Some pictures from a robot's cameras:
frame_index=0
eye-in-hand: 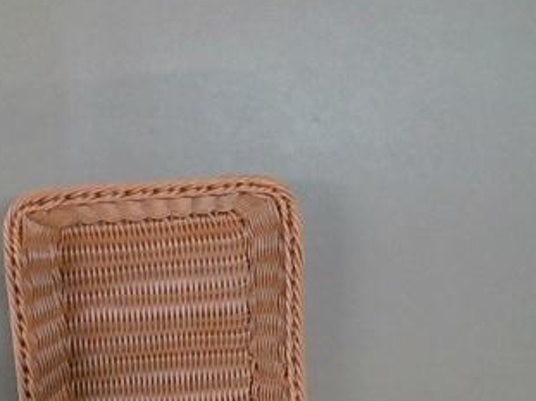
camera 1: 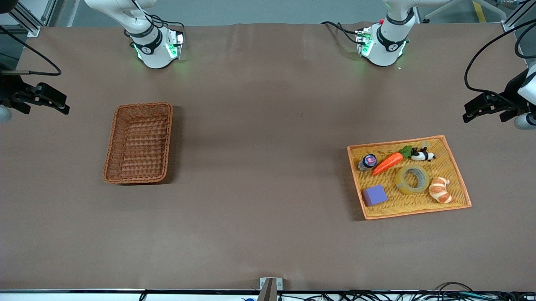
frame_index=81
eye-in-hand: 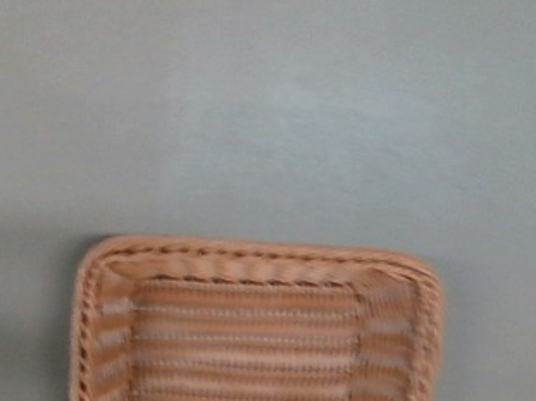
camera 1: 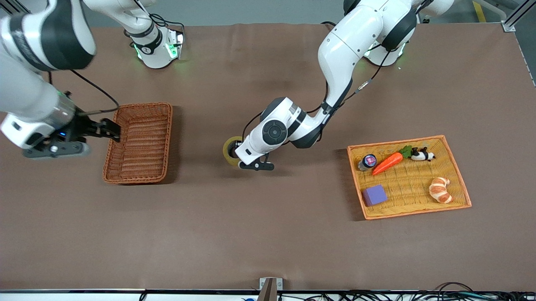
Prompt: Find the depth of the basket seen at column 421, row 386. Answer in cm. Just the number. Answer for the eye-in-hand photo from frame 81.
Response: 46.0

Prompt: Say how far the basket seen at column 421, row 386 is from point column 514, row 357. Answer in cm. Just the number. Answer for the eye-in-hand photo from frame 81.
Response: 11.4

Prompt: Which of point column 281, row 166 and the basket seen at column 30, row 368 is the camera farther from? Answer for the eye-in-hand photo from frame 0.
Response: point column 281, row 166

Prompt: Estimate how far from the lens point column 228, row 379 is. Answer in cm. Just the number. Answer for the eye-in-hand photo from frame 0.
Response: 61.4

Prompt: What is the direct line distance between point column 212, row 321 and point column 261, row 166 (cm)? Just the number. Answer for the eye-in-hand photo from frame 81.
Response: 12.0

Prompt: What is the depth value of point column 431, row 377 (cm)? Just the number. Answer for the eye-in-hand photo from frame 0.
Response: 64.8

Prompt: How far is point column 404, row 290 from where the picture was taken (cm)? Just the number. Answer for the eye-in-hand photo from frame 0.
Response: 64.0

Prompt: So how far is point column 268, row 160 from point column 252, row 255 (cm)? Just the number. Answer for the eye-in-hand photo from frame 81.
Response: 8.8

